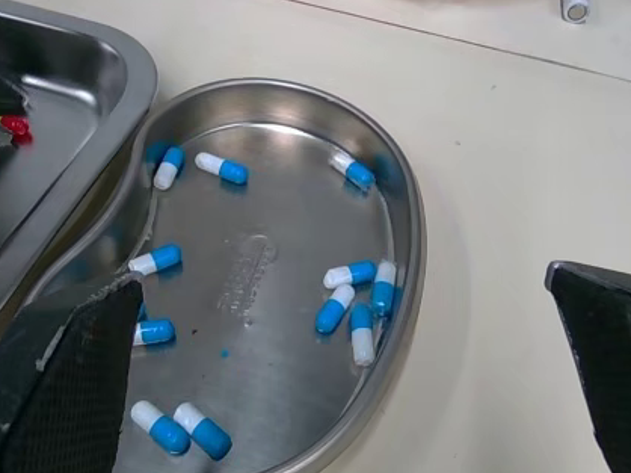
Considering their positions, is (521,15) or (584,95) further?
(521,15)

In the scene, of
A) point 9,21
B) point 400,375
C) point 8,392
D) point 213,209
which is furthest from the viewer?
point 9,21

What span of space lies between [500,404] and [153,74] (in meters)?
0.188

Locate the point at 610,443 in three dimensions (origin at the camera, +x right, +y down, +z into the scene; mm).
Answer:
(43, 30, 86)

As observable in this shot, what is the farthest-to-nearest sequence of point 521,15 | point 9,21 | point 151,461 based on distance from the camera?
point 521,15 > point 9,21 > point 151,461

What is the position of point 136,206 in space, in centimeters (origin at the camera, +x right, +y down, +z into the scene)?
(-6.6, -1.1, 21.4)

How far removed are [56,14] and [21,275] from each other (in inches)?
5.85

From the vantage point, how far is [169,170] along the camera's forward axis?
0.234 m

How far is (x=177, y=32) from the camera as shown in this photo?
306mm

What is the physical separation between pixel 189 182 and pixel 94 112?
65 millimetres

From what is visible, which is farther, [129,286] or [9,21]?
[9,21]

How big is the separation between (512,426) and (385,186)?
101 mm

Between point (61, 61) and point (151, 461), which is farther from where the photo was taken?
point (61, 61)

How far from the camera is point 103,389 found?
0.079 m

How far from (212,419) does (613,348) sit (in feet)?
0.412

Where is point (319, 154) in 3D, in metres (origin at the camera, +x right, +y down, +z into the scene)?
(0.001, -0.035, 0.253)

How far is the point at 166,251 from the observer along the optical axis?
0.212m

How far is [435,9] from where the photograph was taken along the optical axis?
1.132 ft

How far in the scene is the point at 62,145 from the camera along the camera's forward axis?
25.0 centimetres

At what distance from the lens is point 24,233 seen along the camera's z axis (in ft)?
0.631

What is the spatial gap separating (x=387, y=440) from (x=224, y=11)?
245 mm

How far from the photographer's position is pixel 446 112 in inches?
11.22

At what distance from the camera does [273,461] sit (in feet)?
0.556
